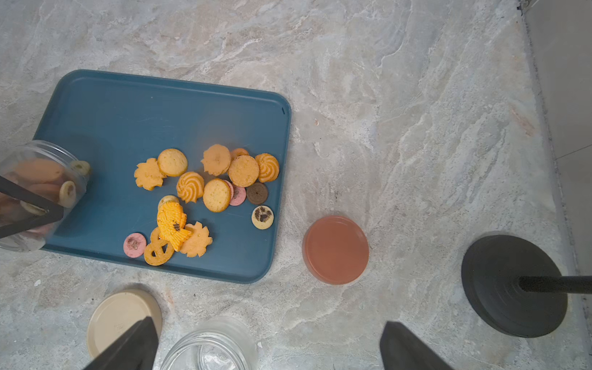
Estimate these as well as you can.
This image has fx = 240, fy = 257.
Query: Measure how much further back the spot at pixel x=549, y=127 is relative to the spot at pixel x=201, y=350. Measure in mm. No need to be exact. Use a full sentence.
Result: Taking the spot at pixel x=201, y=350 as the reference, the spot at pixel x=549, y=127 is farther away by 138 mm.
Query: Let me know the depth of the spot at pixel x=103, y=77. Measure in mm. No need to be exact. Use a full sentence.
Result: The estimated depth of the spot at pixel x=103, y=77 from the camera is 375 mm.
Query: Does the spot at pixel x=228, y=318 or the spot at pixel x=507, y=226 sit farther from the camera? Use a full sentence.
Result: From the camera's viewpoint, the farther of the spot at pixel x=228, y=318 and the spot at pixel x=507, y=226 is the spot at pixel x=507, y=226.
Query: Find out if the spot at pixel x=401, y=194 is farther than 270 mm from the camera
Return a boolean.
Result: true
